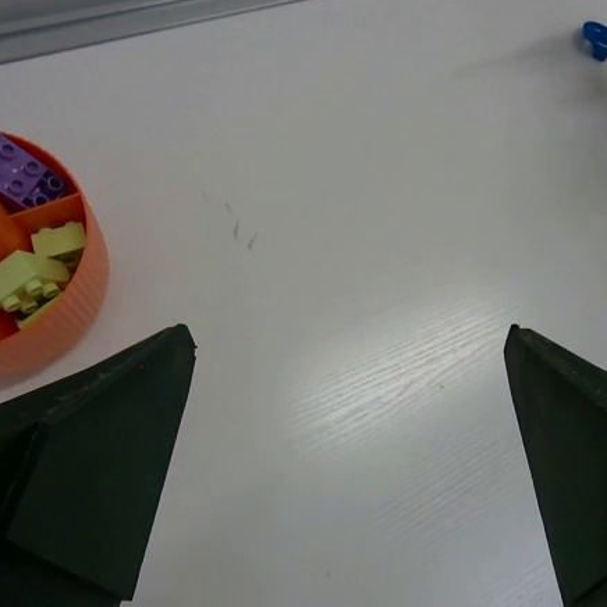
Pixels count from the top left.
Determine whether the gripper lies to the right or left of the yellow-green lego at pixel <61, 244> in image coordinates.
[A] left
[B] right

B

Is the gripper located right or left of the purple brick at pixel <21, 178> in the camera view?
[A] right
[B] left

A

